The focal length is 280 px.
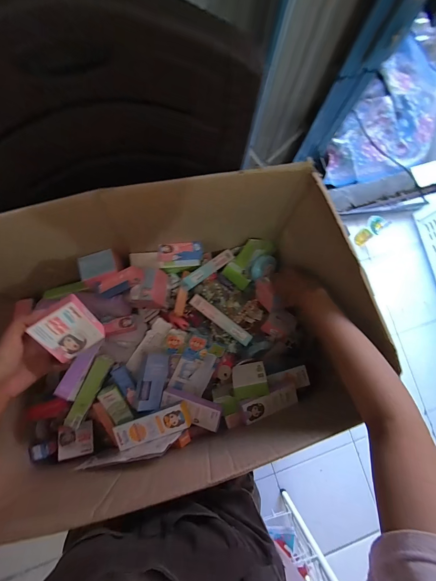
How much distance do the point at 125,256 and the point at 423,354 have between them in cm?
140.3

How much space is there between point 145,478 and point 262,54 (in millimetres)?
679

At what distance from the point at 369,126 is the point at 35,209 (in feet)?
5.711

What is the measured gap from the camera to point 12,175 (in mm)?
382

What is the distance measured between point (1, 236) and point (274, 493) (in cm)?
127.7

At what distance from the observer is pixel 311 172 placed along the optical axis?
1.362ft

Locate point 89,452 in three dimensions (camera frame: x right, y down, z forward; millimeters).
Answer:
(-239, 303, 491)

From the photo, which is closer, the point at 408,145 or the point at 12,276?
the point at 12,276

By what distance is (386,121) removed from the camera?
155.1 cm

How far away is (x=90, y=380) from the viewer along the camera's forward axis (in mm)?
464

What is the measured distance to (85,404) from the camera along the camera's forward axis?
457 mm

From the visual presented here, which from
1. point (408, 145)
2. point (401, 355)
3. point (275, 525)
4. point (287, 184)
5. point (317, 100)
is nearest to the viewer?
point (287, 184)

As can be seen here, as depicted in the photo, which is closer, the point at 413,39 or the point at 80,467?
the point at 80,467

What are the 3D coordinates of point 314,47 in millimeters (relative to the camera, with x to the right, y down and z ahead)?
(182, -447, 580)

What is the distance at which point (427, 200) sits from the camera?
55.16 inches

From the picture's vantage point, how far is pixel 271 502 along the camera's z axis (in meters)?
1.065

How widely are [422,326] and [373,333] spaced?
1.219 m

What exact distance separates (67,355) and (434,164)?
1828 mm

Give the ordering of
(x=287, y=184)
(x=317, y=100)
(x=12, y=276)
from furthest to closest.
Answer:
(x=317, y=100) → (x=12, y=276) → (x=287, y=184)

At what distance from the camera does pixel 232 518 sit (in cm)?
26.7

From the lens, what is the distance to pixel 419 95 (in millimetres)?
1590

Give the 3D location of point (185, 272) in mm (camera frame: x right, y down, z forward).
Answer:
(-64, -30, 560)

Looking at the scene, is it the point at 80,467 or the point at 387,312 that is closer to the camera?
the point at 80,467
